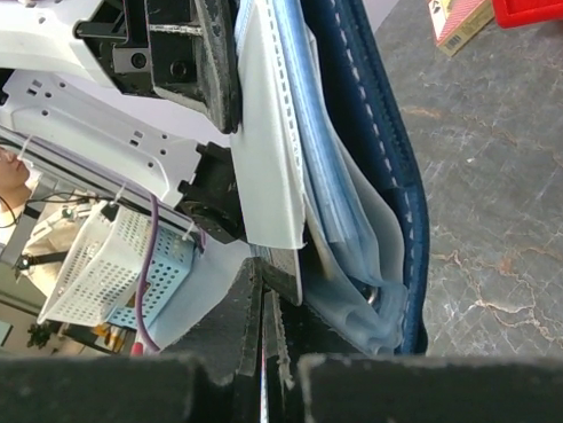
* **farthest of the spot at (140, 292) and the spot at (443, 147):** the spot at (140, 292)
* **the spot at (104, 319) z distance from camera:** 94 centimetres
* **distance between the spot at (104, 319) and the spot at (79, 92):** 58 centimetres
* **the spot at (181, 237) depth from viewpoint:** 93 centimetres
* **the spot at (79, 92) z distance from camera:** 48 centimetres
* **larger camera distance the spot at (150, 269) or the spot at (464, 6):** the spot at (150, 269)
